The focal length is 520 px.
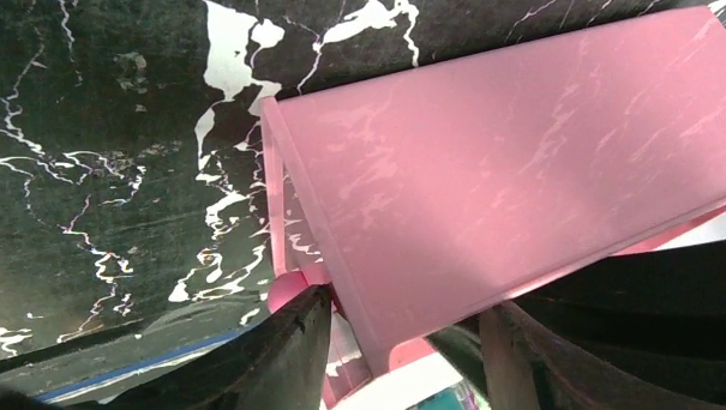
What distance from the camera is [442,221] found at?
5.22 inches

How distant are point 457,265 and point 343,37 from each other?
0.06m

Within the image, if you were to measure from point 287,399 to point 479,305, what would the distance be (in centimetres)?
5.2

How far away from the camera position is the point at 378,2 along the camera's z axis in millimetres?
123

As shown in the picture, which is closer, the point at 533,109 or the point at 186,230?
the point at 533,109

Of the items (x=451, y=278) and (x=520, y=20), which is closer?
(x=451, y=278)

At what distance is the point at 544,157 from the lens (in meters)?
0.14

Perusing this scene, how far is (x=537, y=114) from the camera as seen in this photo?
15.0 cm

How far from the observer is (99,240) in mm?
172

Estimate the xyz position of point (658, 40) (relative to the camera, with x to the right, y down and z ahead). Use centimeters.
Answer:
(9.9, -5.6, 16.8)

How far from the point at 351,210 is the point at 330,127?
0.02 meters

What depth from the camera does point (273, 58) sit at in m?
0.13

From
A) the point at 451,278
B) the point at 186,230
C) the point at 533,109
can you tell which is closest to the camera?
the point at 451,278

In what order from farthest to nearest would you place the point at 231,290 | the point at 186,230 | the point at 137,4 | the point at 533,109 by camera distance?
the point at 231,290
the point at 186,230
the point at 533,109
the point at 137,4

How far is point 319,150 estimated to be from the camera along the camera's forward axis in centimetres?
13.5

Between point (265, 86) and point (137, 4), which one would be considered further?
point (265, 86)

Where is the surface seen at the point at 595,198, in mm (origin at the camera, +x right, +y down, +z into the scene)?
(66, -2, 142)

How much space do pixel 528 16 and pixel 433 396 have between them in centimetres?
250.5

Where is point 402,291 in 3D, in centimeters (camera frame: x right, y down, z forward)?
(1.0, 2.1, 12.4)

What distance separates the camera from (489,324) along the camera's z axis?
0.420ft

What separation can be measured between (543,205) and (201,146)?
9.5 centimetres

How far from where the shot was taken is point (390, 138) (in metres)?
0.14

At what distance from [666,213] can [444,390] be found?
2.49 metres
